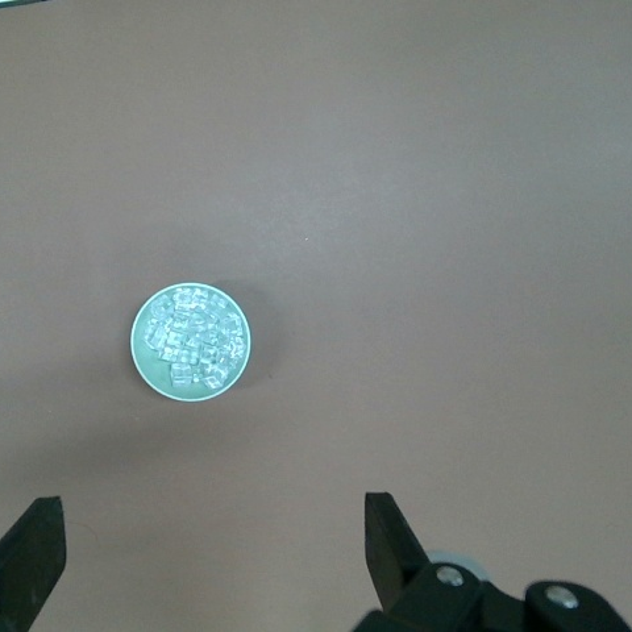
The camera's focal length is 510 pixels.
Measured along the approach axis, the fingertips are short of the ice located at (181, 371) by 42.4 cm.
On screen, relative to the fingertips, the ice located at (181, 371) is higher.
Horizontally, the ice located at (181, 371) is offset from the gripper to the left.
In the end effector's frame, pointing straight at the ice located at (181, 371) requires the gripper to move down.
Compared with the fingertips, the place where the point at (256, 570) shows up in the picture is lower.
